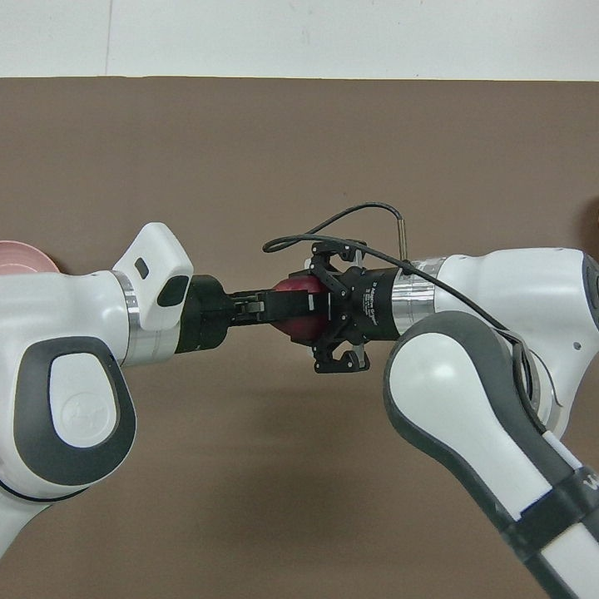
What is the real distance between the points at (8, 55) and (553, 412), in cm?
99.5
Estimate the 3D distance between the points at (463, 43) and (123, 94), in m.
0.564
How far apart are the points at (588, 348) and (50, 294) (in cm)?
42.6
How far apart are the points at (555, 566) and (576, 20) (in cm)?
92.4
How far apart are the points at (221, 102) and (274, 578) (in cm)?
73.6
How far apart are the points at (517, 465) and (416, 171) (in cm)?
63.8
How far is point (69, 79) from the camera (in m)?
0.926
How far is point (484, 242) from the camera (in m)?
0.895
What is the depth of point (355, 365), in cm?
60.8
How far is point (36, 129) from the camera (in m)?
0.920
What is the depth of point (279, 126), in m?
0.924
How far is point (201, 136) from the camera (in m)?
0.919
